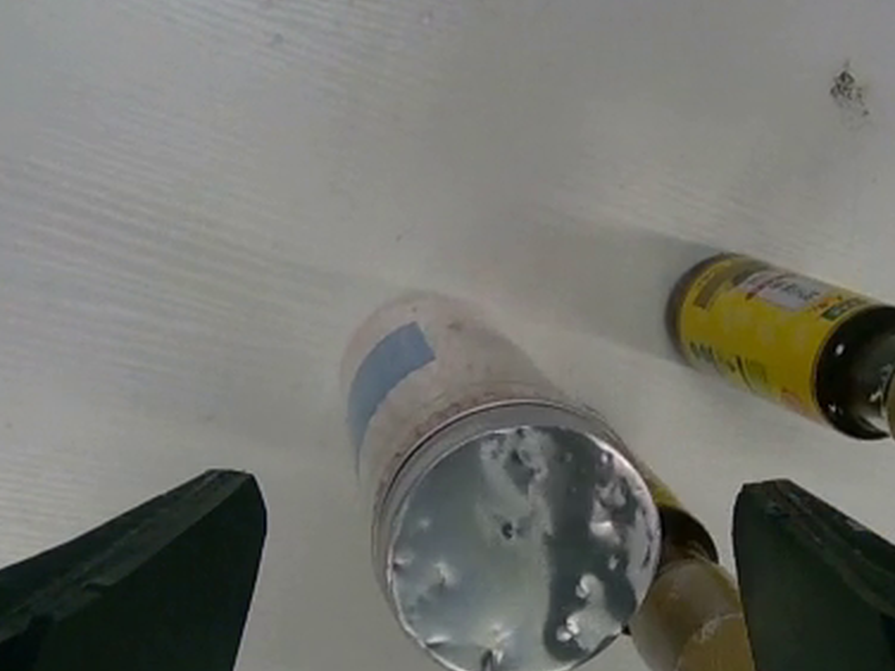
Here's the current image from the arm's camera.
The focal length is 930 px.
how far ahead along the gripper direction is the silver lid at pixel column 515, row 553 Approx. 0.9 cm.
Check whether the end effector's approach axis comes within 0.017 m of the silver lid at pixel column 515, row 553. No.
